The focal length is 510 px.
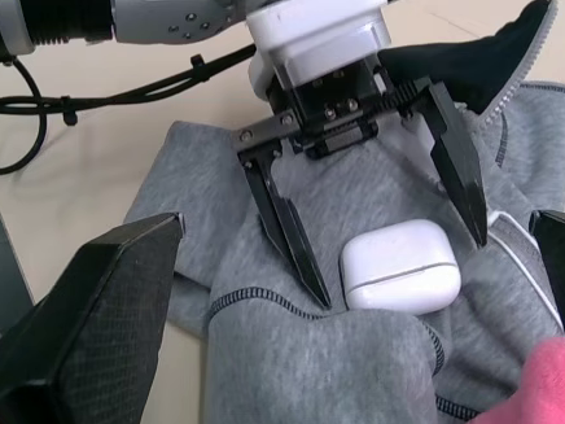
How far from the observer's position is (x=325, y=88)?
0.224 meters

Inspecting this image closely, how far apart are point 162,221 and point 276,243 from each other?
139 mm

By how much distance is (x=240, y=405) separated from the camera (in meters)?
0.197

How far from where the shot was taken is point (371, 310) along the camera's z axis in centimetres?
20.3

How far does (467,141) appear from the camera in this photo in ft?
0.720

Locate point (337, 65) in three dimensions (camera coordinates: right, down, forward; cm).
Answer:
(2.1, -5.6, 19.2)

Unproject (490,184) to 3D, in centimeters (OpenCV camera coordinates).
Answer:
(10.9, -1.4, 26.3)

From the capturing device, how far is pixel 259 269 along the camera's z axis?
0.239 m

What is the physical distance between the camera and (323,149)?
24.4 cm

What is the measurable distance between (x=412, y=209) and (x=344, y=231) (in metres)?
0.036

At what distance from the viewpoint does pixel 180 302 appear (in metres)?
0.266

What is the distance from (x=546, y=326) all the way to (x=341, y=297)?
3.44 inches

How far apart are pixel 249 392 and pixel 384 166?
0.422 ft

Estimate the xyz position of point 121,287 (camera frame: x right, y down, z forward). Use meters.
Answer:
(-0.023, 0.011, 0.074)

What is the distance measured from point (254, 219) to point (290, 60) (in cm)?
9.6

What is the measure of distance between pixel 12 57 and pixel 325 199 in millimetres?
168

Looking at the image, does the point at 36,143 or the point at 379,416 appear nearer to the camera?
the point at 379,416

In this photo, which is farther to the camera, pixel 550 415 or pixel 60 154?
pixel 60 154

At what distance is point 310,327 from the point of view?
206 millimetres

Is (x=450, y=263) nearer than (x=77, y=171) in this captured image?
Yes

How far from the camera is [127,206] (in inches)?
13.51

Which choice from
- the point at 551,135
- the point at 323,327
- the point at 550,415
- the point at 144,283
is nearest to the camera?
the point at 144,283

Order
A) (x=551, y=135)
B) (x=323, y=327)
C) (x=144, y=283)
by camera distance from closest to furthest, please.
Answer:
(x=144, y=283), (x=323, y=327), (x=551, y=135)
